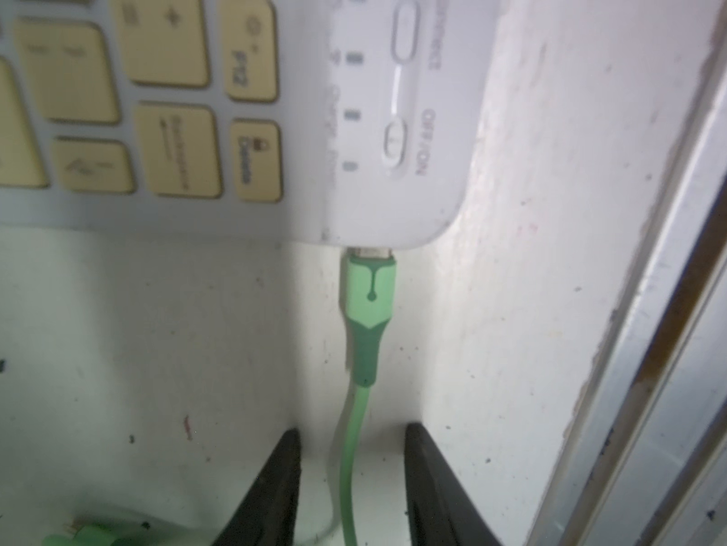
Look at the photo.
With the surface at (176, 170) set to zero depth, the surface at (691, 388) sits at three centimetres.
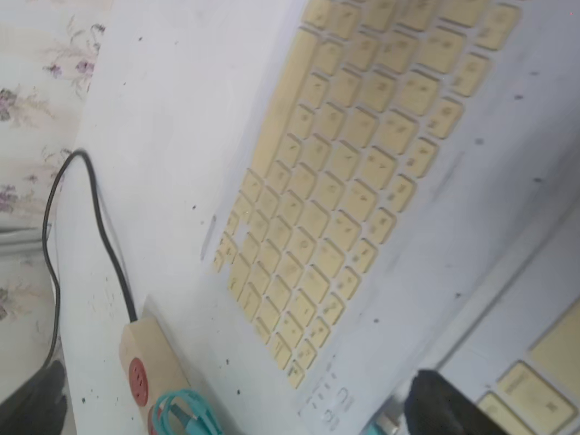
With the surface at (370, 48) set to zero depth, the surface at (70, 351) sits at forty-three centimetres.
